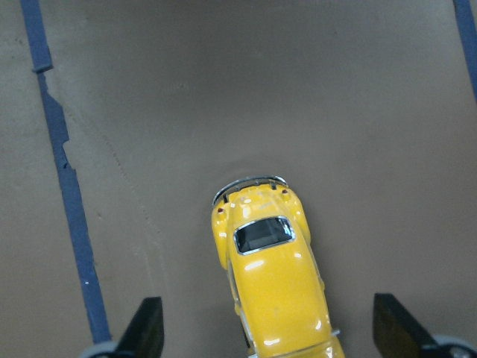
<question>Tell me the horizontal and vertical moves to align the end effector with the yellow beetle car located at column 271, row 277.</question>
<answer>Right: 0.2 centimeters; up: 1.5 centimeters.</answer>
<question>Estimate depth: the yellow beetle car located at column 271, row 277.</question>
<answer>Approximately 15.4 centimeters.</answer>
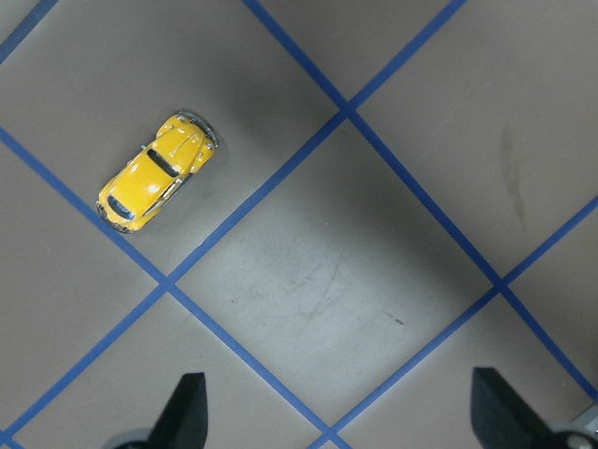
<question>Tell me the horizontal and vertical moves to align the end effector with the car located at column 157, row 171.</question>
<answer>Left: 13.4 centimeters; up: 8.0 centimeters.</answer>
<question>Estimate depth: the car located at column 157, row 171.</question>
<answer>Approximately 36.2 centimeters.</answer>
